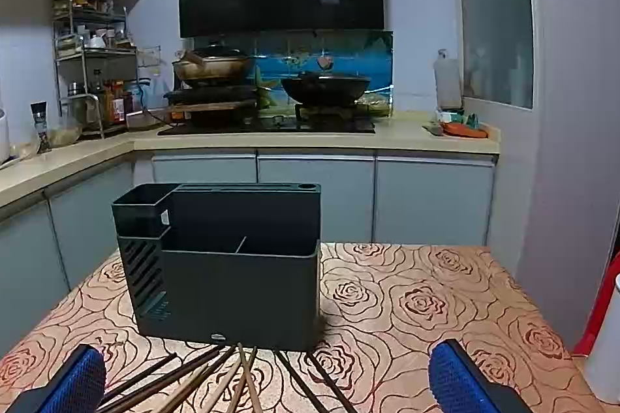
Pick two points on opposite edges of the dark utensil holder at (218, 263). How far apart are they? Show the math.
Real span ≈ 17.2 cm
Opposite edges: (215, 342), (216, 184)
Span in pixels = √((216 - 215)² + (342 - 184)²) = 158 px
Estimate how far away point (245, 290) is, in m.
0.396
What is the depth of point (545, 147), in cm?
77.7
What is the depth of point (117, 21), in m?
1.547
